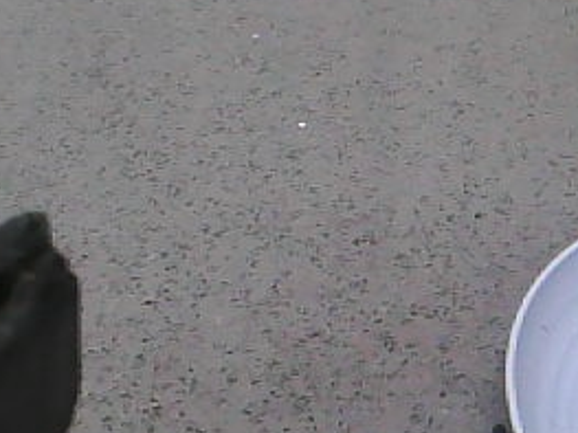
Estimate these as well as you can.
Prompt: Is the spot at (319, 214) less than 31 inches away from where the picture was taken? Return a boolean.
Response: true

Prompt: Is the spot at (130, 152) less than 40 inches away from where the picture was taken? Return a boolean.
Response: true

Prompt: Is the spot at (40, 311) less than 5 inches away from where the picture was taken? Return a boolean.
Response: true

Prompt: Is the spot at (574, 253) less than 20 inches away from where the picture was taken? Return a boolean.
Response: true

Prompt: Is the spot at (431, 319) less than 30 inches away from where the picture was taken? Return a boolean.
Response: true

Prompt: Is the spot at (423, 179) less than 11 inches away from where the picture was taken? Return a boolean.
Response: false

